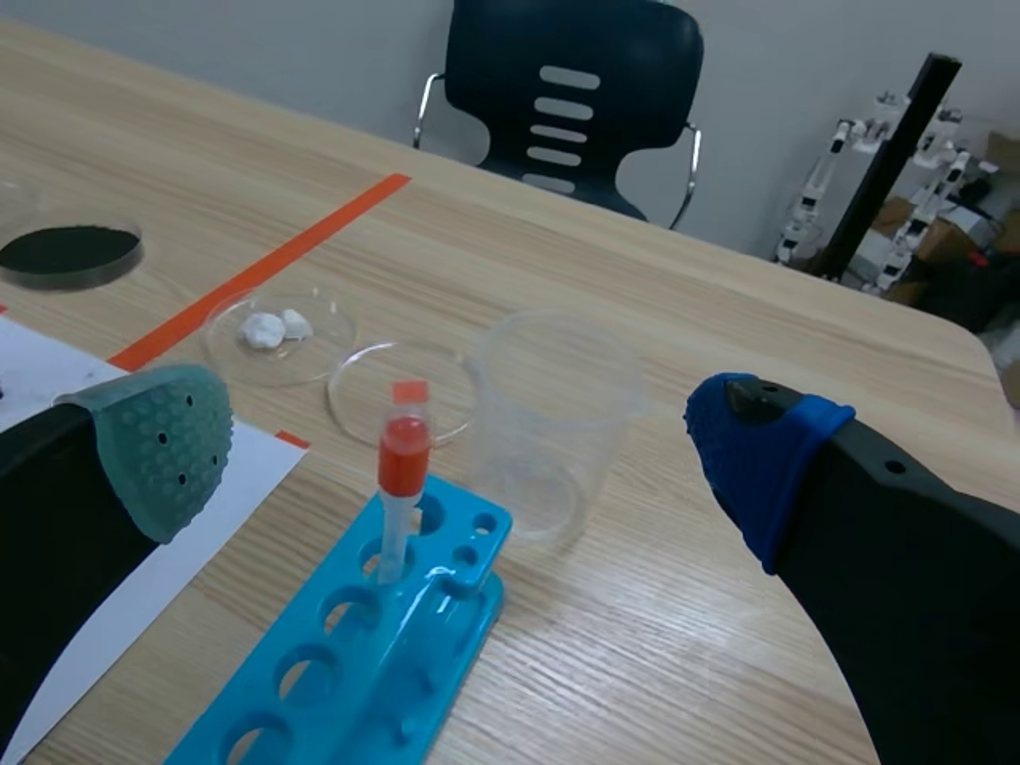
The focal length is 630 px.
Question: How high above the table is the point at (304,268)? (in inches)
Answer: 0.0

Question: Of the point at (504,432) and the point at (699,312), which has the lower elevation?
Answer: point at (699,312)

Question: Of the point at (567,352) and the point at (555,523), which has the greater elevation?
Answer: point at (567,352)

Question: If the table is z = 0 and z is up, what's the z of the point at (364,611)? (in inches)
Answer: 2.8

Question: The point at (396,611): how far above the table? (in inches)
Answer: 3.0

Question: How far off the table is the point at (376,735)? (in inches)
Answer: 1.5

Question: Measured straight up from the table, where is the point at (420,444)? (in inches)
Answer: 6.1

